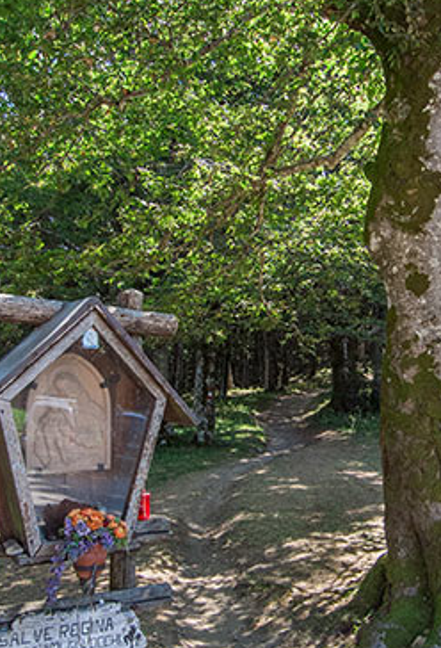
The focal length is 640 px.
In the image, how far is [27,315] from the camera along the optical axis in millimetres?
4254

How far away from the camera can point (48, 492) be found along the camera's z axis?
3884mm

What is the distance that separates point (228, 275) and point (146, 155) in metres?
2.28

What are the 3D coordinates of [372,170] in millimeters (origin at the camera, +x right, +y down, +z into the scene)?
(1523, -1531, 6432)

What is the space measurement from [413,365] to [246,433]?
1644 centimetres

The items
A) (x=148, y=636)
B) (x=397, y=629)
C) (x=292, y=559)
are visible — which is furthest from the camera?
(x=292, y=559)

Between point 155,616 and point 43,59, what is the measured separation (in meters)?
6.39

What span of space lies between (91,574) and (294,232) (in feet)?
27.8

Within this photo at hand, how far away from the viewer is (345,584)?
712 cm

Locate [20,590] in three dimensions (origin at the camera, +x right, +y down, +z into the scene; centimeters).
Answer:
(-249, 332, 791)

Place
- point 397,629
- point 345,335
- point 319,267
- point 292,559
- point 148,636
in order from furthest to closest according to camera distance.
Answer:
point 345,335
point 319,267
point 292,559
point 148,636
point 397,629

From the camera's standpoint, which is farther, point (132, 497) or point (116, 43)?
point (116, 43)

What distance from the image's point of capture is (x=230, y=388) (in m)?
35.5

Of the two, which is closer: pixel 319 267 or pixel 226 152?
pixel 226 152

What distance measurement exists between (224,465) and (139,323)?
1259 cm

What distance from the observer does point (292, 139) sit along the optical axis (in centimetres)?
880

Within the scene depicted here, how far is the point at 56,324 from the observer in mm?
3928

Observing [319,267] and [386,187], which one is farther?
[319,267]

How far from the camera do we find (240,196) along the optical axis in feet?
27.7

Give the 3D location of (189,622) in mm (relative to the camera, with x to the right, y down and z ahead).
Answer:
(-346, 3334, 7040)

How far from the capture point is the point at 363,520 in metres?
10.0

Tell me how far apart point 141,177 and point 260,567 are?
617 cm

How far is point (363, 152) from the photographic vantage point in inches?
413
